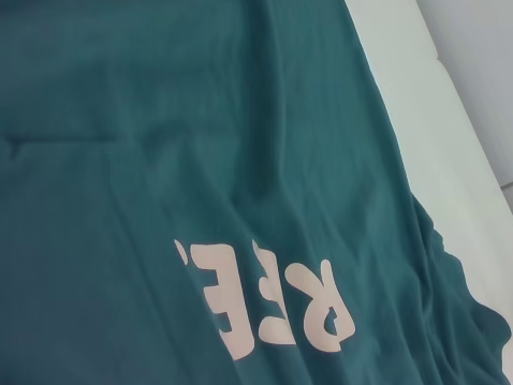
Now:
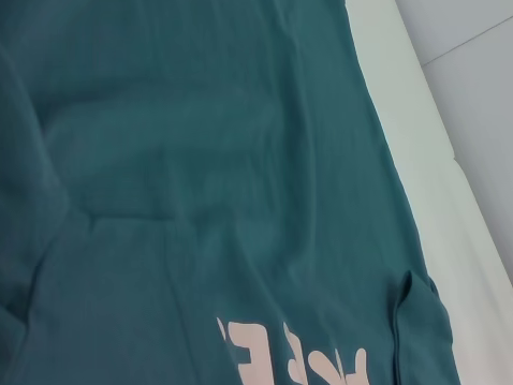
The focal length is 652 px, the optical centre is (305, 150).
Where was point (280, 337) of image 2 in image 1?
[249, 255]
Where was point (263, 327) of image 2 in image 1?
[230, 247]
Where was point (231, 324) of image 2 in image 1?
[193, 247]
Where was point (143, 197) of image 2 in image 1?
[79, 118]
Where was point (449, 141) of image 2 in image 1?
[431, 40]
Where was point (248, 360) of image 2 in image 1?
[215, 282]
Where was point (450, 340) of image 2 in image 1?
[434, 244]
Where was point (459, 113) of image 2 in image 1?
[441, 10]
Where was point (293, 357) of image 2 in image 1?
[264, 275]
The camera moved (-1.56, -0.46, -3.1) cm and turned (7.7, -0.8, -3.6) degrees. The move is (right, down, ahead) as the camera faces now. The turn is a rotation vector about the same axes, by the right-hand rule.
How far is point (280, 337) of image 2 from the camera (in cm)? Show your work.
In image 1: (249, 255)
Lens distortion: small
With the camera's turn undone = (249, 255) rotated by (-7.7, 0.8, 3.6) degrees = (247, 344)
Disparity in x = 247 - 280 = -33 px
Pixels from centre = 247 - 305 = -58 px
Depth = (focal length · move right - pixels from centre · move ahead) / disparity = (652 · (-1.56) - (-58) · (-3.1)) / (-33) = (-1017.12 - 179.8) / (-33) = -1196.92 / (-33) = 36.3 cm
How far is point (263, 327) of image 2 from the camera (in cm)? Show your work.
In image 1: (230, 247)
Lens distortion: small
With the camera's turn undone = (230, 247) rotated by (-7.7, 0.8, 3.6) degrees = (228, 334)
Disparity in x = 228 - 263 = -35 px
Pixels from centre = 228 - 305 = -77 px
Depth = (focal length · move right - pixels from centre · move ahead) / disparity = (652 · (-1.56) - (-77) · (-3.1)) / (-35) = (-1017.12 - 238.7) / (-35) = -1255.82 / (-35) = 35.9 cm
